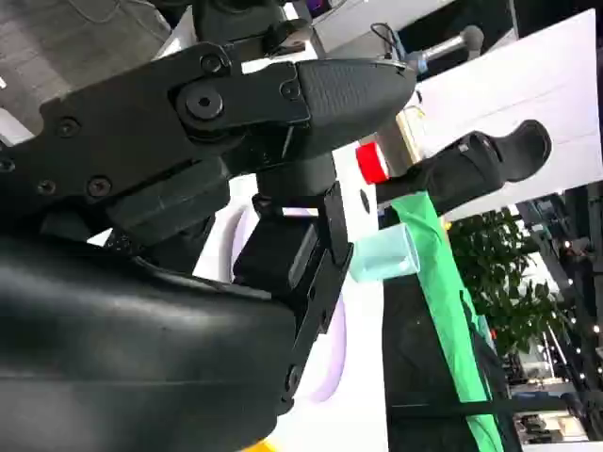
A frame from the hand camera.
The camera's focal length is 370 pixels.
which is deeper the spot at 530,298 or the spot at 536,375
The spot at 536,375
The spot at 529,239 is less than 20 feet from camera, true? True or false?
True
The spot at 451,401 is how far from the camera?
2.6 feet
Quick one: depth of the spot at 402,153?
6.6 feet
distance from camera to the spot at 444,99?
7.0 feet
